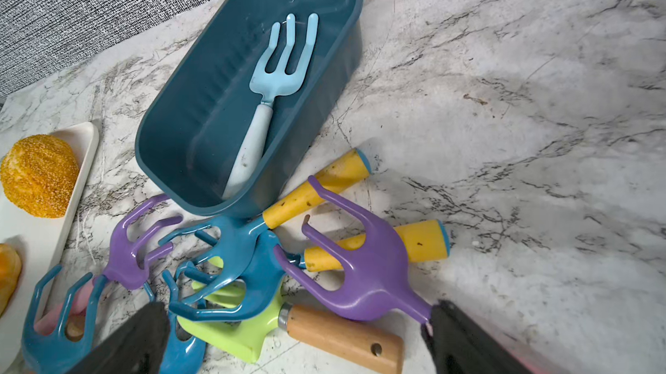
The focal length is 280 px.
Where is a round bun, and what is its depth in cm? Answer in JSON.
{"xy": [39, 169], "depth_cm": 36.9}
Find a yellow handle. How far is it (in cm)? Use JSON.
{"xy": [421, 236], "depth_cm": 18.9}
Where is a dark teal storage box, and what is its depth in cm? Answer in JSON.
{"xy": [199, 116], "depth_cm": 32.8}
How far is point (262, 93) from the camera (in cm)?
30.4
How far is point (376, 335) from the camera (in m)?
0.18
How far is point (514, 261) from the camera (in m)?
0.18
